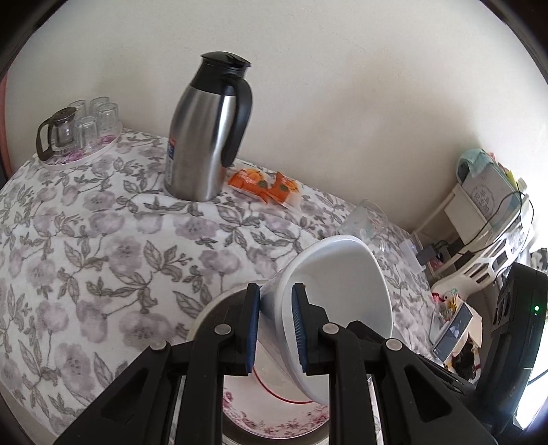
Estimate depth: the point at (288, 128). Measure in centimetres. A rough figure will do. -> Approximately 50 centimetres.
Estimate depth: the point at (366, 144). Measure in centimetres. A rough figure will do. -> 51 centimetres.
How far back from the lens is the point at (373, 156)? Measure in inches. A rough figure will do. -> Around 21 inches.
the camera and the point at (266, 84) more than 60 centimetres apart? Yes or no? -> No
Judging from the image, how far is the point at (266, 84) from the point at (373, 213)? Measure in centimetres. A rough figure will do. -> ~39 centimetres
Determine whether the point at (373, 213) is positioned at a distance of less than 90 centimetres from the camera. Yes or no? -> Yes
